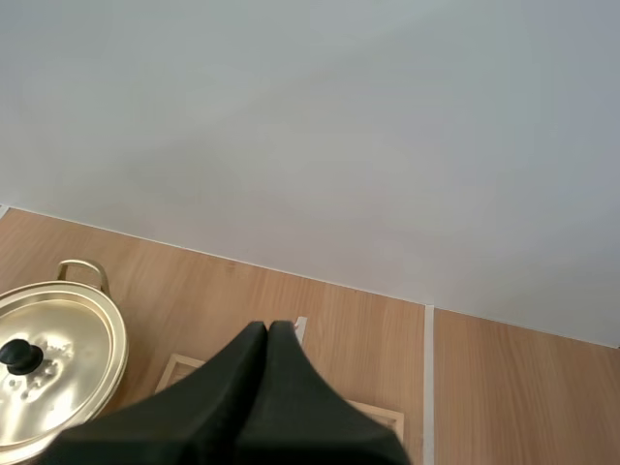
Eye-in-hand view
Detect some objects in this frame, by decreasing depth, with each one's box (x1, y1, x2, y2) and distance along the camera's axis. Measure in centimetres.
wooden tray: [155, 354, 404, 443], 41.4 cm
gold metal pot: [0, 260, 128, 465], 35.9 cm

